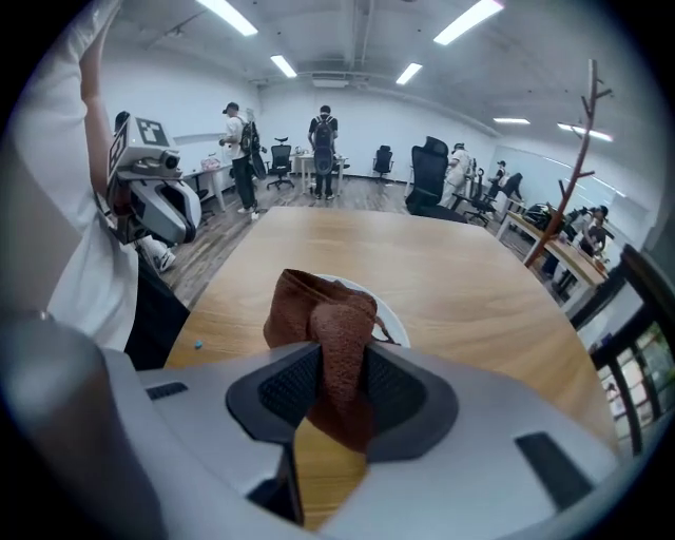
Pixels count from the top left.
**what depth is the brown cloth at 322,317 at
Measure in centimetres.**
Approximately 10.8 centimetres.

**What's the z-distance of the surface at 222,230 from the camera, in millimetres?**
Approximately 2004 millimetres.

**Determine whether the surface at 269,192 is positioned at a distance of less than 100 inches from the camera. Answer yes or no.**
No.

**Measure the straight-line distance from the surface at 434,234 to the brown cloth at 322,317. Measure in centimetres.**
Approximately 41.9 centimetres.

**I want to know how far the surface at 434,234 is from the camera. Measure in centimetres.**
Approximately 40.2 centimetres.

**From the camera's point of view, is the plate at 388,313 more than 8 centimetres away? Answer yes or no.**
Yes.

